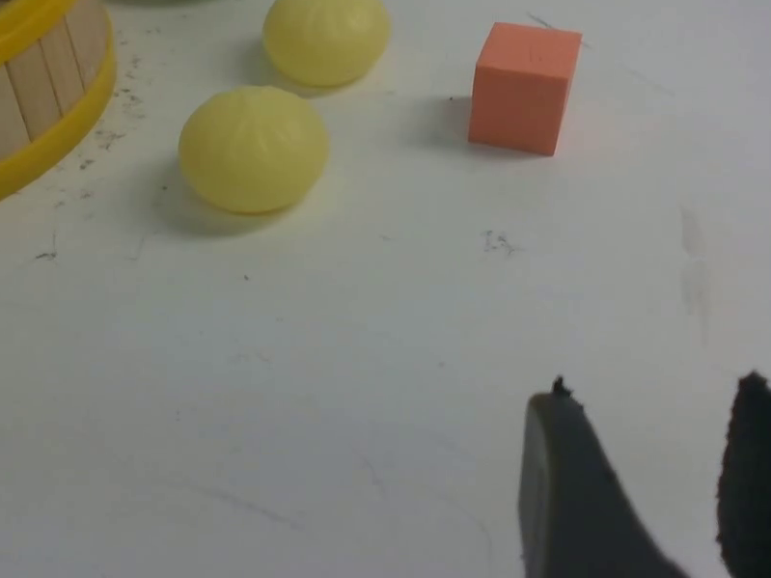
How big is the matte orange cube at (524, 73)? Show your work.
Actual span ≈ 4.8 cm
Endpoints: (510, 148), (534, 27)
Apparent span = √((534 − 510)² + (148 − 27)²) = 123 px
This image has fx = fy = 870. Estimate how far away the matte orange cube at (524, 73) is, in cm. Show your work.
Distance = focal length × actual span ÷ apparent span = 870 × 4.8 ÷ 123 = 34.0 cm
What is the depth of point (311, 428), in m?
0.254
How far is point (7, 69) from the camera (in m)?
0.313
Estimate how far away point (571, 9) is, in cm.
42.4
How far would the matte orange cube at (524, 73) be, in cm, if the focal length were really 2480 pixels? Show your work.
Distance = focal length × actual span ÷ apparent span = 2480 × 4.8 ÷ 123 = 96.8 cm
